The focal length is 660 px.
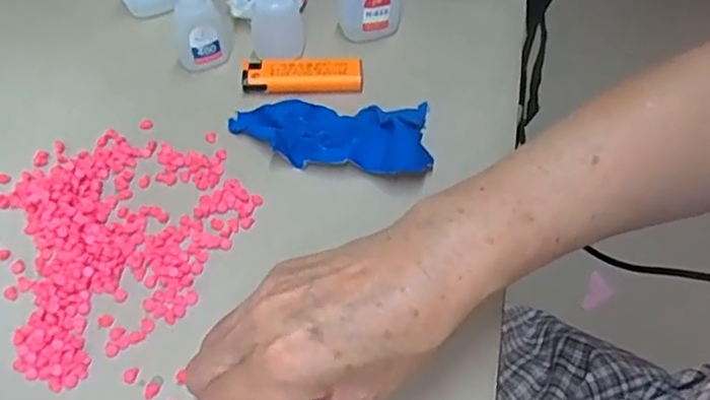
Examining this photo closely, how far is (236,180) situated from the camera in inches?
15.81

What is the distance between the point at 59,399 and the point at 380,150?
0.219 m

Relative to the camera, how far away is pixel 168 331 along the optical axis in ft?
1.137

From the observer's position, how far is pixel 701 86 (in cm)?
32.2

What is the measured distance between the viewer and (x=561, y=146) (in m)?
0.310

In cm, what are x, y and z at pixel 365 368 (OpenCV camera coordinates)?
(0.4, 6.8, 26.8)

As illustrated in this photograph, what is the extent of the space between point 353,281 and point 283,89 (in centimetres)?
20.5

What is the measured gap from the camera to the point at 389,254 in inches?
11.27

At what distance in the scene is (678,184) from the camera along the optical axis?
317 mm

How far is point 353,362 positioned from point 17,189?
0.821 ft

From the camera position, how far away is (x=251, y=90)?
17.54 inches

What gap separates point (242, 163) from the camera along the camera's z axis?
0.412m

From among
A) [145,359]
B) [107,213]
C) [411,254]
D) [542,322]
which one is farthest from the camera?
[542,322]

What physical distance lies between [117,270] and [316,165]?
0.130 m

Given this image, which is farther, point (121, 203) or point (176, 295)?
point (121, 203)

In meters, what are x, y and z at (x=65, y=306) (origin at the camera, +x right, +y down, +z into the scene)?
(-0.153, 0.056, 0.349)

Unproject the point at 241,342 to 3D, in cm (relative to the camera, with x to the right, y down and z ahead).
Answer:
(-4.7, 5.9, 27.5)

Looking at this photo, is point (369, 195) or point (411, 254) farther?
point (369, 195)

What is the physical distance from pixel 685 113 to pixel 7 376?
355 millimetres

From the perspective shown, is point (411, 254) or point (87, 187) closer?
point (411, 254)

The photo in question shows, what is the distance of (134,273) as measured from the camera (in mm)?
366

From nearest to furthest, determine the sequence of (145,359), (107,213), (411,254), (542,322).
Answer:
1. (411,254)
2. (145,359)
3. (107,213)
4. (542,322)

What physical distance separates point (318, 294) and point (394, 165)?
13.6cm
